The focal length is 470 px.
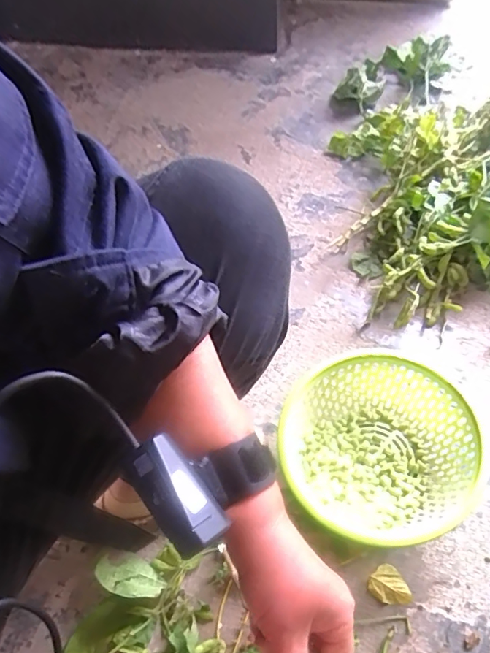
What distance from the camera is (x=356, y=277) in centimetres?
90.8

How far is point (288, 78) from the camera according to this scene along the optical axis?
1.24 meters

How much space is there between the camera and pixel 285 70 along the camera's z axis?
4.083ft

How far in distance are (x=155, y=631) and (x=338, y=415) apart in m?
0.41

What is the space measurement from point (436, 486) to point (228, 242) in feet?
1.61

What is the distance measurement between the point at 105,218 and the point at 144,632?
52.6cm

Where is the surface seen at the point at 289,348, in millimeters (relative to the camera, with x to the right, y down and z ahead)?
(78, 48, 820)

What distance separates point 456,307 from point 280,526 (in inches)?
26.11

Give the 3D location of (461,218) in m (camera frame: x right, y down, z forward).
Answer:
(0.383, -0.172, 0.881)

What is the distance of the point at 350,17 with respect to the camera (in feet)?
4.66

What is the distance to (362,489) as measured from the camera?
0.64 metres

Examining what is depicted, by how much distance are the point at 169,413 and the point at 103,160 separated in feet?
0.48

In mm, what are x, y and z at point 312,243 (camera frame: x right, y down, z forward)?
(133, -138, 959)

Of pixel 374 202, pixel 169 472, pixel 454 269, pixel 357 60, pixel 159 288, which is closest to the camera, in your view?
pixel 169 472

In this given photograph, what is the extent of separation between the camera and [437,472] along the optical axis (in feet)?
2.15

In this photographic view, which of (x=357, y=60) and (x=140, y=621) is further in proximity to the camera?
(x=357, y=60)

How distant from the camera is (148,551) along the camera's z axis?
61.9 cm

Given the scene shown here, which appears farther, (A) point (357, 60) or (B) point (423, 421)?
(A) point (357, 60)

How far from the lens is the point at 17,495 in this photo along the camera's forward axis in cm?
32.3

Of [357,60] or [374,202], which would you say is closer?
[374,202]

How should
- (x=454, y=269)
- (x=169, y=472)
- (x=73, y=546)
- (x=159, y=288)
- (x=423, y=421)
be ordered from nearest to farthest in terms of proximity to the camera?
(x=169, y=472), (x=159, y=288), (x=73, y=546), (x=423, y=421), (x=454, y=269)

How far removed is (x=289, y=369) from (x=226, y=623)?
0.41 metres

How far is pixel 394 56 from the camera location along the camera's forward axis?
3.966 ft
